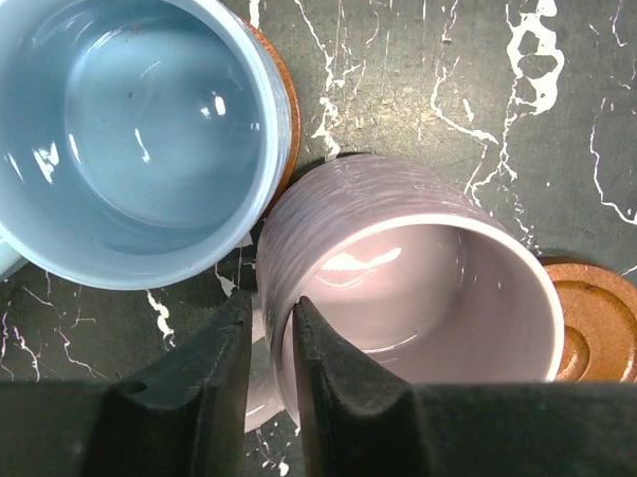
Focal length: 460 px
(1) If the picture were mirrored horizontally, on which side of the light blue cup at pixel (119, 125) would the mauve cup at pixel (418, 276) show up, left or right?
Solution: left
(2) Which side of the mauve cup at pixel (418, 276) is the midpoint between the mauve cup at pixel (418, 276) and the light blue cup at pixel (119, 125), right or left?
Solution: left
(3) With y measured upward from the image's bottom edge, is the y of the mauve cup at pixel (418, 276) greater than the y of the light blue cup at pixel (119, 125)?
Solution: no
